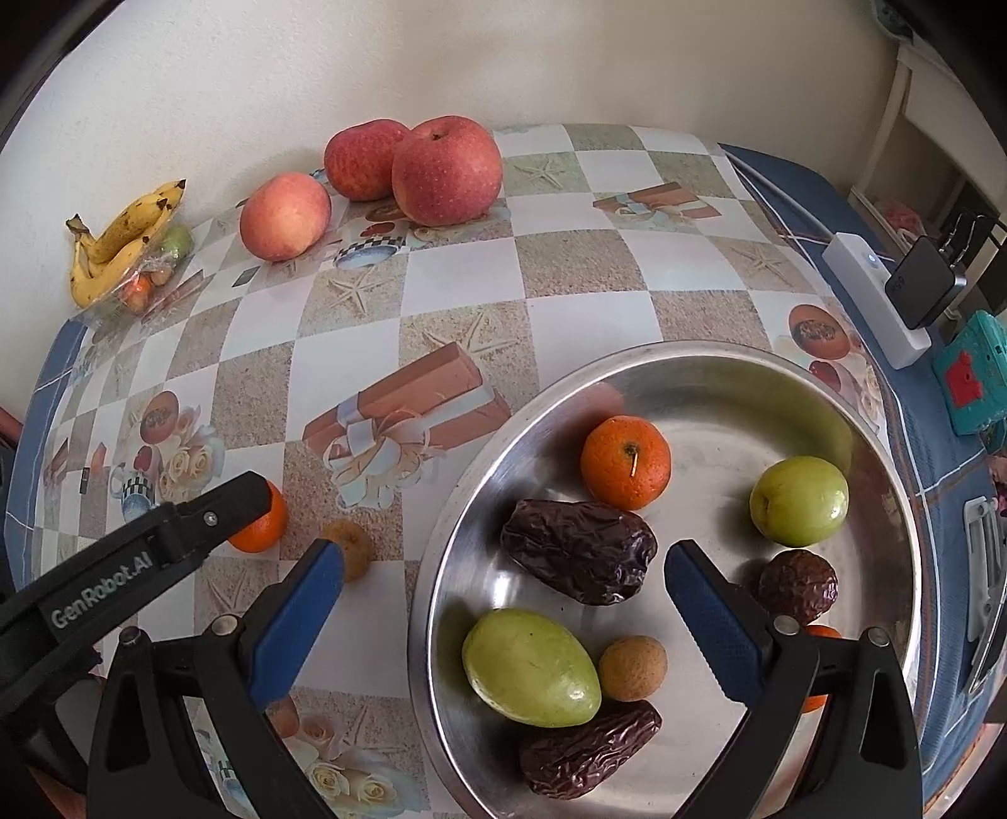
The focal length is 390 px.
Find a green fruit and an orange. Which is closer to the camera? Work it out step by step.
Green fruit: pixel (529, 670), depth ≈ 10.0 cm
Orange: pixel (624, 456), depth ≈ 13.0 cm
Comparison: 10.0 < 13.0
Answer: green fruit
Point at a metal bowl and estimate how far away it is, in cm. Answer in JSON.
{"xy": [732, 411], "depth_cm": 15.0}
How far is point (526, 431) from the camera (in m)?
0.13
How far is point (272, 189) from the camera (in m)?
0.19
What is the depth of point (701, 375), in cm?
14.3
